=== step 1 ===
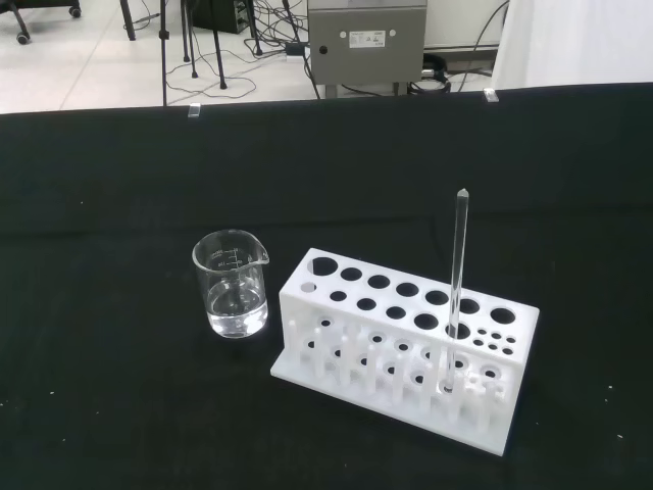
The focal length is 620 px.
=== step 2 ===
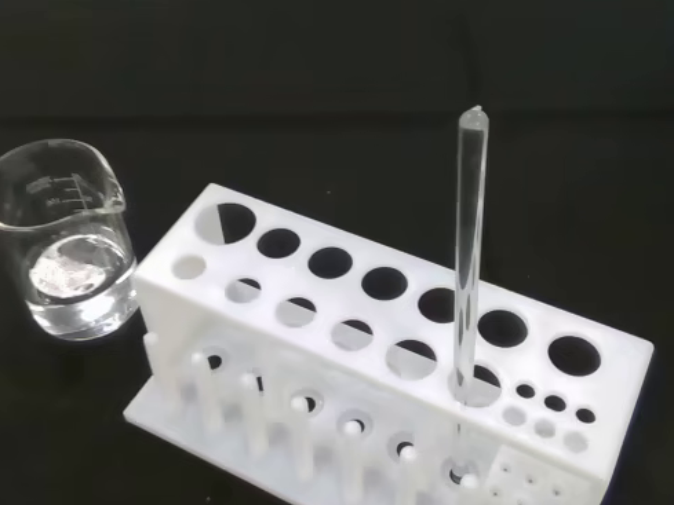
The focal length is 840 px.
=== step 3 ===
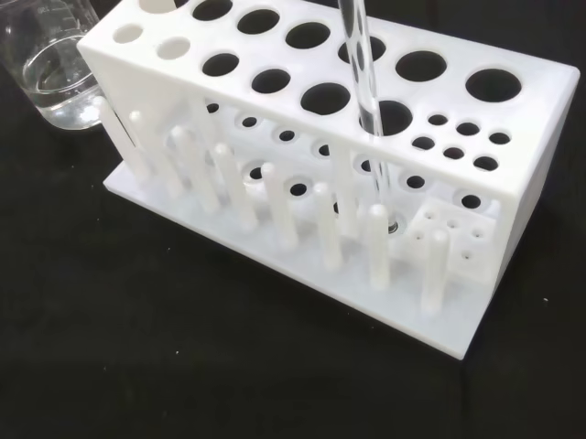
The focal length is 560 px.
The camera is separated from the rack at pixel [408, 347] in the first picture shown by 55.8 cm.
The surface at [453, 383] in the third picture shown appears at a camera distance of 25.2 cm.
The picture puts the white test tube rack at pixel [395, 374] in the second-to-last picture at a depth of 35.5 cm.
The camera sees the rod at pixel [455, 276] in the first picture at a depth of 47.8 cm.
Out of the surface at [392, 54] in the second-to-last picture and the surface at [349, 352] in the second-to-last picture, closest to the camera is the surface at [349, 352] in the second-to-last picture.
